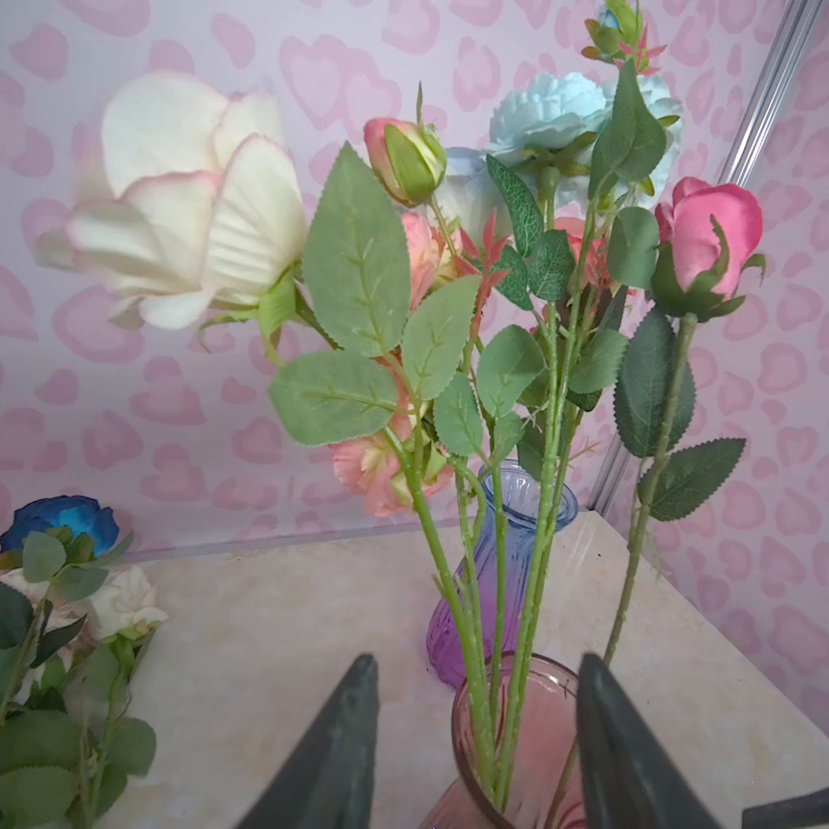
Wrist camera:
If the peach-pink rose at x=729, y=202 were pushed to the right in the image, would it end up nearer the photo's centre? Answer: no
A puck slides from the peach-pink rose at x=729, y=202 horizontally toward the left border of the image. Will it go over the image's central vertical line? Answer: yes
